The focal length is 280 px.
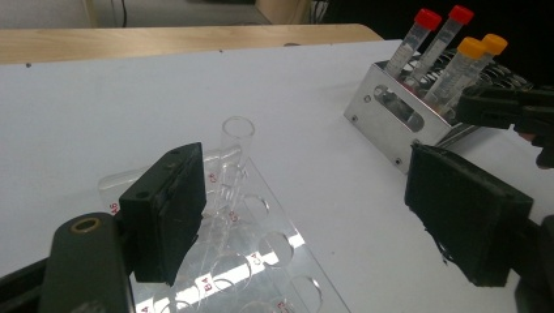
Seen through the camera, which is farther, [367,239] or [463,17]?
[463,17]

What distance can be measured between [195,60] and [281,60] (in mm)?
119

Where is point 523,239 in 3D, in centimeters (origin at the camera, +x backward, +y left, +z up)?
(-6.2, -5.5, -1.8)

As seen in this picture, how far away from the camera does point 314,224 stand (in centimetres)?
23.4

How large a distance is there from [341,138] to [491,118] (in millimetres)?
136

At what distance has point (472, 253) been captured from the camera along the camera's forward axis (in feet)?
0.232

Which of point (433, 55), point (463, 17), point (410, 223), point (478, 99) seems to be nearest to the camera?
point (478, 99)

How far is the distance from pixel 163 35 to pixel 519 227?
439 millimetres

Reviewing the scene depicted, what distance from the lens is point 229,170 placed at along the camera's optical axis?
157mm

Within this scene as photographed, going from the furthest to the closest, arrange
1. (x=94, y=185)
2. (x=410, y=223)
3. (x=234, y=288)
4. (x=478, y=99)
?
(x=410, y=223)
(x=478, y=99)
(x=94, y=185)
(x=234, y=288)

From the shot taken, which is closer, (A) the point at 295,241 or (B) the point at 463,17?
(A) the point at 295,241

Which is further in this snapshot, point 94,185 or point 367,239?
point 367,239

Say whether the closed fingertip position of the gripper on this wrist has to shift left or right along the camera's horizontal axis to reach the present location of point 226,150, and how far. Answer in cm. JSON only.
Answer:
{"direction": "left", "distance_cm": 3.4}

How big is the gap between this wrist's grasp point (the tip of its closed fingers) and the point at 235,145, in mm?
37

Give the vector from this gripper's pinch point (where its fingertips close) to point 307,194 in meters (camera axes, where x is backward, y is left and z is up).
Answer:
(-0.141, -0.018, -0.032)

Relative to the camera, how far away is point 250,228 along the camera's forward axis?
142 mm

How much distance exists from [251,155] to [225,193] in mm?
117

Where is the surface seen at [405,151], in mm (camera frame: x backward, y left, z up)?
(-296, -135, 5)

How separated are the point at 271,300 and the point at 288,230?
36mm

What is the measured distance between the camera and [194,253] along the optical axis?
0.415 feet

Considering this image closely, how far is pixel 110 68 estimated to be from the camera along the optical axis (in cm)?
29.4

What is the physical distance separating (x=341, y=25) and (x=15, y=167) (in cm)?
59.1

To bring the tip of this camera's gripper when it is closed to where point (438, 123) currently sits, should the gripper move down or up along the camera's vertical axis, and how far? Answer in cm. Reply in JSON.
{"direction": "up", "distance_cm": 3.3}

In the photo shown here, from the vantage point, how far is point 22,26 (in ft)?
4.464

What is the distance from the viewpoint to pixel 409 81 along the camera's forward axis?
0.291m

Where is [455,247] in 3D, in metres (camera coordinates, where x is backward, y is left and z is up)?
(-0.076, -0.048, -0.025)

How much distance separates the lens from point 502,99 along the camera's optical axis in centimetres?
23.5
